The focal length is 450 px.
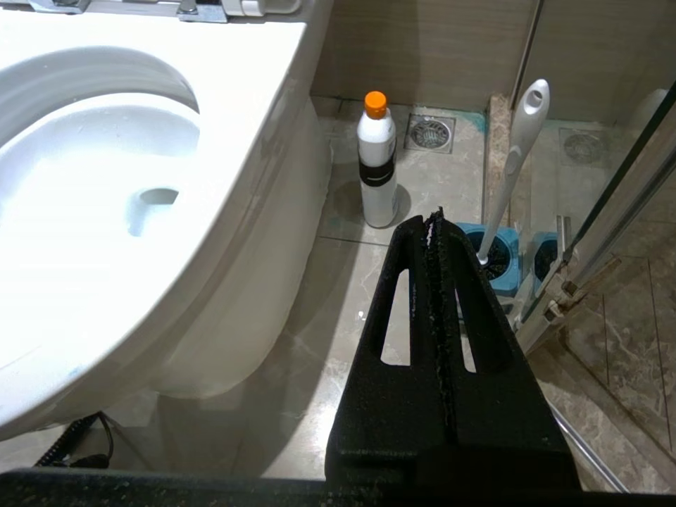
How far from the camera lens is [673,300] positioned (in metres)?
0.68

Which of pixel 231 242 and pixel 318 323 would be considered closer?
pixel 231 242

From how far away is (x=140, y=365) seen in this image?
0.39 metres

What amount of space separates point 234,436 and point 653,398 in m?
0.61

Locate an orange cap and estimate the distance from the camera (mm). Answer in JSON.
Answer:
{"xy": [376, 104], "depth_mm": 621}

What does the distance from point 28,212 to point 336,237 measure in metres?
0.45

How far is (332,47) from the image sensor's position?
881mm

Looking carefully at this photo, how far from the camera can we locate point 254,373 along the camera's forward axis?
0.73 meters

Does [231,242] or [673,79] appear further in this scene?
[231,242]

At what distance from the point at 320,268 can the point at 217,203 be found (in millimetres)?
422

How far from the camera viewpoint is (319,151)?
2.662ft

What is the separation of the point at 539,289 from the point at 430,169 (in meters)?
0.47

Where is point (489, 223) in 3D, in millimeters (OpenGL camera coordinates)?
(178, 36, -521)

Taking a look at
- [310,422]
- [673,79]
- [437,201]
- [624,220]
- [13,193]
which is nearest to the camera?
[673,79]

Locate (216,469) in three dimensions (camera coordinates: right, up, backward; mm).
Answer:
(-176, -314, -676)

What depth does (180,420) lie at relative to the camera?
717 millimetres

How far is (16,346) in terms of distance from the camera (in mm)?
472

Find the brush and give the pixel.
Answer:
(517,154)

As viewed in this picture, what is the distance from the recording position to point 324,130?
955 mm
